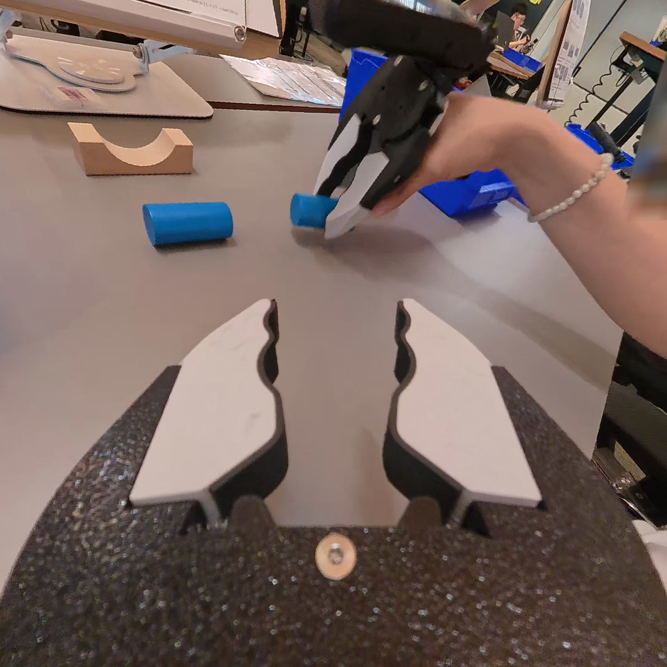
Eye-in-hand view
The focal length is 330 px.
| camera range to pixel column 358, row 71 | 49.1 cm |
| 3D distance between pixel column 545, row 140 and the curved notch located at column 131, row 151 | 35.6 cm |
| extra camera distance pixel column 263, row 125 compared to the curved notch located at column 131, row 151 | 15.4 cm |
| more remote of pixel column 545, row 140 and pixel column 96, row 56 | Pixel column 96, row 56 |
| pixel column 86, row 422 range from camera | 17.3 cm |
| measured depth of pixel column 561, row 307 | 42.9 cm |
